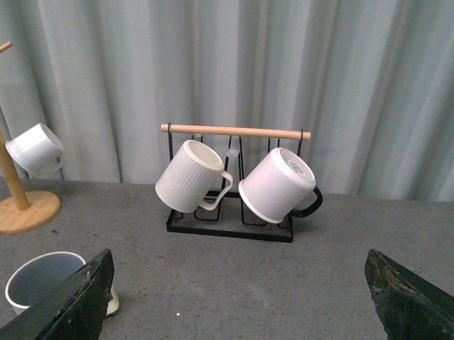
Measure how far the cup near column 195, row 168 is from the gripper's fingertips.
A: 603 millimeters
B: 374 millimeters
B
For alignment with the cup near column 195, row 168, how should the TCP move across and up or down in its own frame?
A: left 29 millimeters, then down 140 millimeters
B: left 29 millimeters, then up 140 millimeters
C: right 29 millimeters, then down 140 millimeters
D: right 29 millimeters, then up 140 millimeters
A
